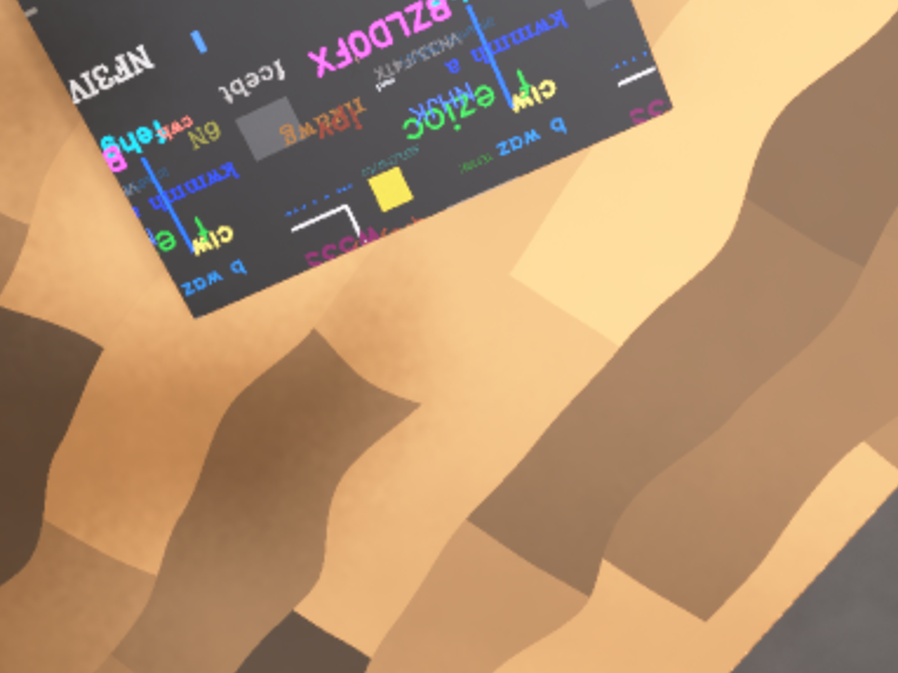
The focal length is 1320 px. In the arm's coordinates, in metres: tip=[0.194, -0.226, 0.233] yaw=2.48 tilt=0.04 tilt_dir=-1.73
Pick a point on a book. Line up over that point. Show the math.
Book: pixel (313, 36)
Spot straight below the gripper: (383, 56)
Error right in the picture ~ -0.018 m
Error up in the picture ~ 0.005 m
Picture right, in the arm's axes = (cos(yaw), sin(yaw)) = (cos(2.48), sin(2.48)) = (-0.789, 0.614)
Picture up, in the arm's axes = (-sin(yaw), cos(yaw)) = (-0.614, -0.789)
Move = error right * picture right + error up * picture up = -0.018 * (-0.789, 0.614) + 0.005 * (-0.614, -0.789) = (0.011, -0.015) m
Target = tip + move = (0.194, -0.226) + (0.011, -0.015) = (0.205, -0.241) m
Distance to move = sqrt(0.011**2 + (-0.015)**2) = 0.019 m
Lined up before the move (within 0.02 m)? 0.019 < 0.02, so yes
